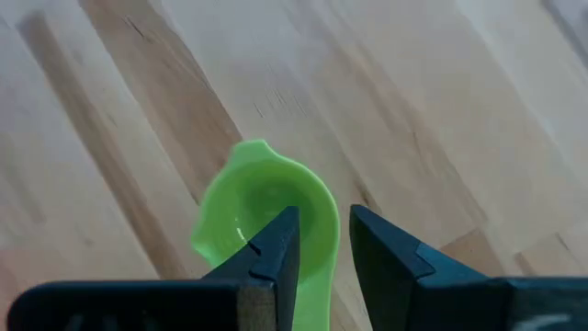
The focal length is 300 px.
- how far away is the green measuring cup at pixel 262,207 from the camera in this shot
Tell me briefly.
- About 15.9 centimetres from the camera.
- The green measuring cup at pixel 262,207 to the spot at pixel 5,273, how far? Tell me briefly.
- Best guess: 18.2 centimetres.
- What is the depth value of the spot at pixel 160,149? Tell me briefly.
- Close to 17.9 centimetres.
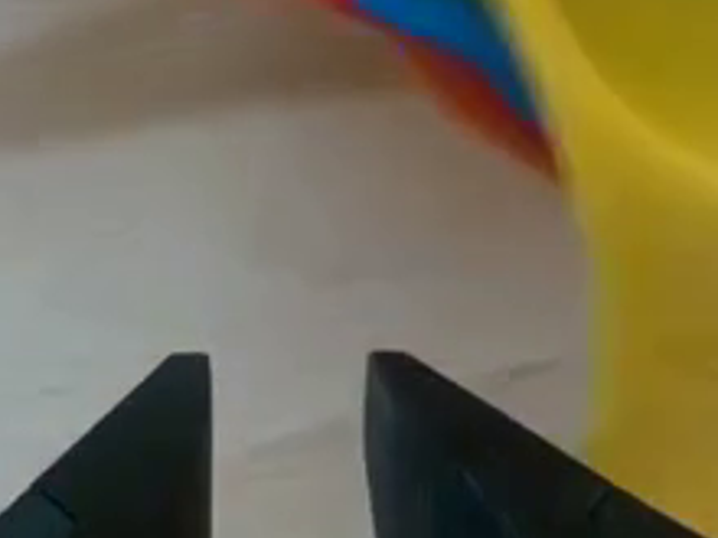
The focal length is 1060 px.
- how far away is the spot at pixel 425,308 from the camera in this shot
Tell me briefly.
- About 16.4 centimetres from the camera.
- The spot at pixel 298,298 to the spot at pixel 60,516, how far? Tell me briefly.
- Best guess: 9.2 centimetres.
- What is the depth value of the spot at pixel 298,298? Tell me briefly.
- Close to 15.9 centimetres.
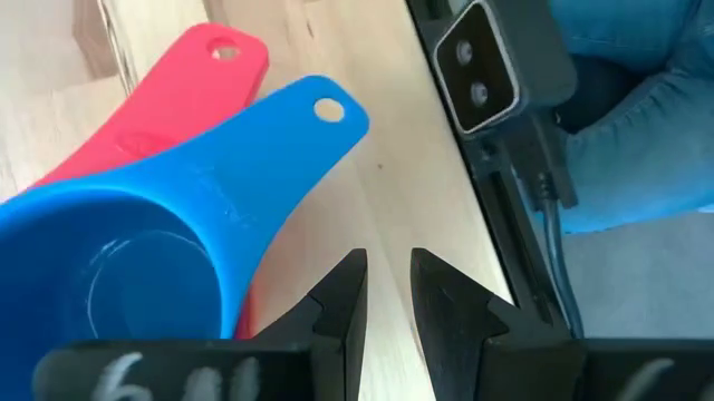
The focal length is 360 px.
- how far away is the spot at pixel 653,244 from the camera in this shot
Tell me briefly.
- About 107.9 centimetres from the camera.
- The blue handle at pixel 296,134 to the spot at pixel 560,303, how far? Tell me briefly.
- Best guess: 14.9 centimetres.
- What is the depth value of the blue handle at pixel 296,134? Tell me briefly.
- Close to 11.3 centimetres.
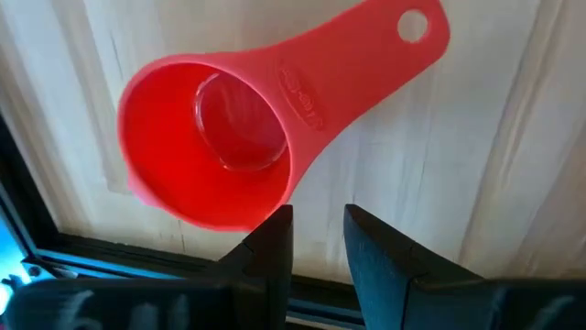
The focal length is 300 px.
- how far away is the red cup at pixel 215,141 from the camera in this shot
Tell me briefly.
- About 16.8 centimetres from the camera.
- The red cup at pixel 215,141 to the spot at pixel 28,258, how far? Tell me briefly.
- Best guess: 21.9 centimetres.
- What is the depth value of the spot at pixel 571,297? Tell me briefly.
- Close to 3.6 centimetres.
